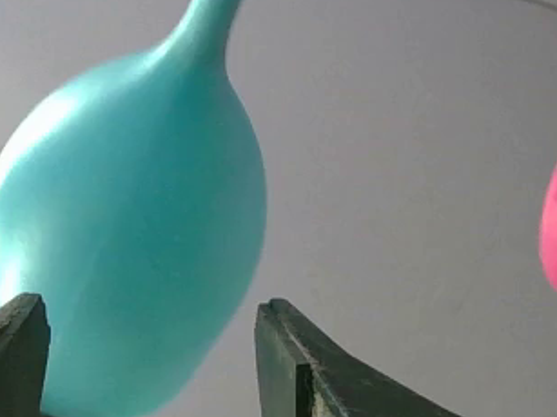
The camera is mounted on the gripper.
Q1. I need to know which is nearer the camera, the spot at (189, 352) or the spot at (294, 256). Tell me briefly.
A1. Looks like the spot at (189, 352).

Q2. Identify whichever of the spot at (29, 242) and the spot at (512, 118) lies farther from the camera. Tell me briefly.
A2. The spot at (512, 118) is the more distant one.

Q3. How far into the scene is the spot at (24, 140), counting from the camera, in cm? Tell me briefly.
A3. Roughly 17.6cm from the viewpoint.

